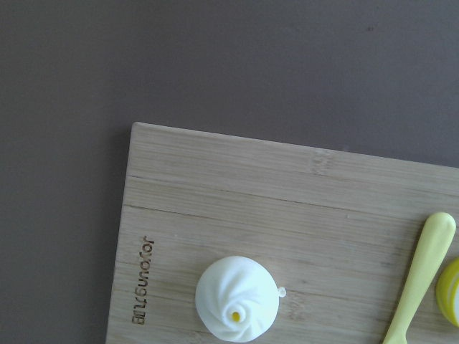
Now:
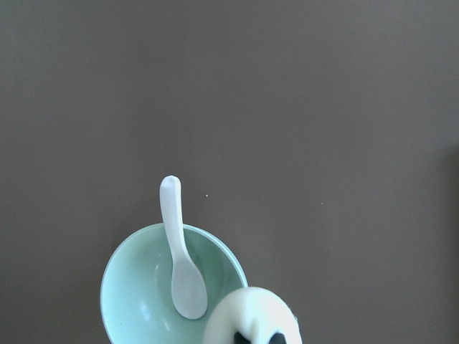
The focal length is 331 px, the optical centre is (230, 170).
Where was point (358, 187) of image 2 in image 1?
[21, 154]
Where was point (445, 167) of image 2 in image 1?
[106, 147]
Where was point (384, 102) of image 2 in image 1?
[59, 66]
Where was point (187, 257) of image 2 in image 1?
out of view
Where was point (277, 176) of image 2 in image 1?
out of view
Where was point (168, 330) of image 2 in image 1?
out of view
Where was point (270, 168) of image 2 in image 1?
out of view
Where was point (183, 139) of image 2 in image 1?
out of view
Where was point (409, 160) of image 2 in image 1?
[74, 134]
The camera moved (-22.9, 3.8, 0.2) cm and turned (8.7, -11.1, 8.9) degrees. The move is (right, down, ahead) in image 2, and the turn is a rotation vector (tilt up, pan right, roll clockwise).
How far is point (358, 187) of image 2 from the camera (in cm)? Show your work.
In image 1: (21, 154)
Lens distortion: small
Without the rotation = (21, 154) rotated by (-8.7, 11.1, -8.9) degrees = (104, 229)
Parallax in x = 104 - 358 = -254 px
Pixels from centre = 104 - 230 = -126 px
Depth = (focal length * move right - pixels from centre * move ahead) / parallax = (331 * (-22.9) - (-126) * 0.2) / (-254) = (-7579.9 - (-25.2)) / (-254) = -7554.7 / (-254) = 29.7 cm
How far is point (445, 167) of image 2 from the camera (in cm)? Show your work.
In image 1: (106, 147)
Lens distortion: small
Without the rotation = (106, 147) rotated by (-8.7, 11.1, -8.9) degrees = (176, 211)
Parallax in x = 176 - 445 = -269 px
Pixels from centre = 176 - 230 = -54 px
Depth = (focal length * move right - pixels from centre * move ahead) / parallax = (331 * (-22.9) - (-54) * 0.2) / (-269) = (-7579.9 - (-10.8)) / (-269) = -7569.1 / (-269) = 28.1 cm
